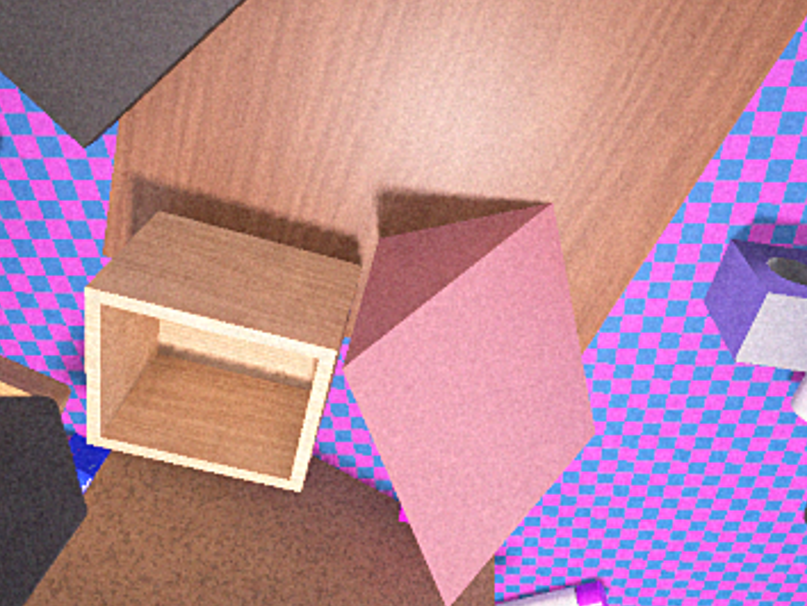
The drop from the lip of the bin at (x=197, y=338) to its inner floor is 5.3 centimeters.
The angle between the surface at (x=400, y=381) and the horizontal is 49°.
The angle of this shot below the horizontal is 55°.
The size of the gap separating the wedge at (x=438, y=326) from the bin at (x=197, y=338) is 1.1 centimeters.
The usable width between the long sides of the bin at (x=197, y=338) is 6.7 centimeters.
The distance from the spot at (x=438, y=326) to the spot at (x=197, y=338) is 13.1 centimeters.
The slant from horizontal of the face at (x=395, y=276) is 90°.
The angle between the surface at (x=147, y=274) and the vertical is 0°.
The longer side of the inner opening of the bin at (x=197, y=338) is 7.6 centimeters.
